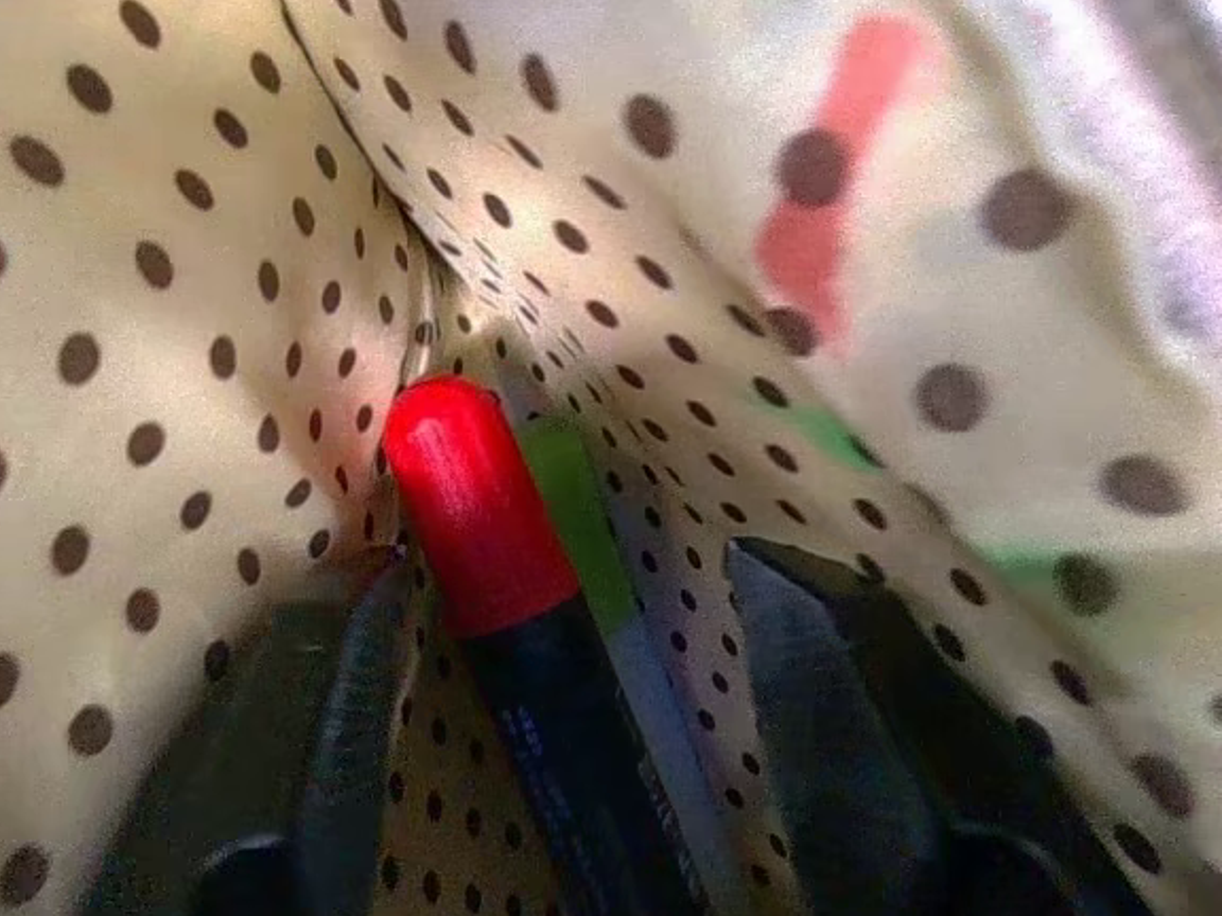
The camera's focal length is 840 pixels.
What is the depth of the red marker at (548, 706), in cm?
11.8
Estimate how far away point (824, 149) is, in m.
0.059
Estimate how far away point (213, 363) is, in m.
0.084
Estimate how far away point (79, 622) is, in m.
0.073
